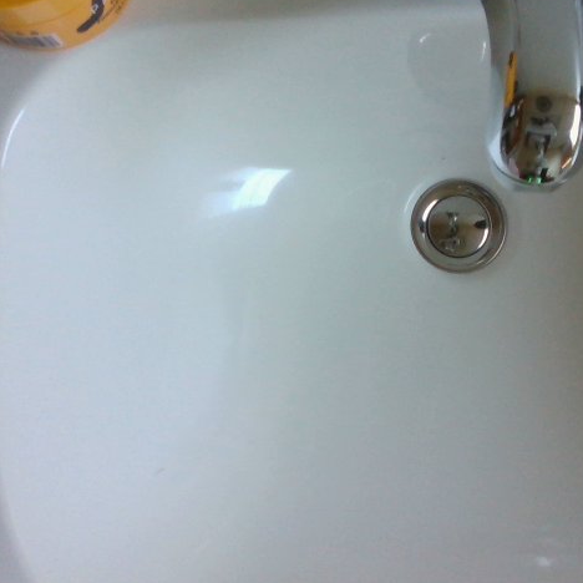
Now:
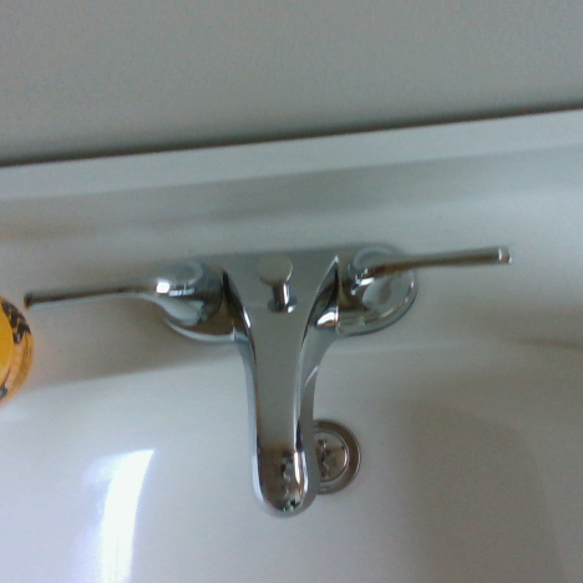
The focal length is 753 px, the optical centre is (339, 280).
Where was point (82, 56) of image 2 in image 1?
out of view
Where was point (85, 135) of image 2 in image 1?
out of view
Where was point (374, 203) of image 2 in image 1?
out of view
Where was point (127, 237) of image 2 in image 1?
out of view
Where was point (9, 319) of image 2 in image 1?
out of view
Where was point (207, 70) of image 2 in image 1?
out of view
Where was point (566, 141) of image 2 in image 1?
out of view
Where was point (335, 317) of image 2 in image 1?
out of view
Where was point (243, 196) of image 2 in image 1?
out of view
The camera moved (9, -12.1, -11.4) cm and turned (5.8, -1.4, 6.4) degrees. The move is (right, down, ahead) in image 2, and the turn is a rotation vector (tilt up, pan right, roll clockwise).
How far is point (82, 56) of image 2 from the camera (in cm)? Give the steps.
Same point in image 1: out of view, so can't triangulate
Depth: about 32.0 cm
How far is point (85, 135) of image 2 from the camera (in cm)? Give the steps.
Same point in image 1: out of view, so can't triangulate
Depth: about 38.6 cm
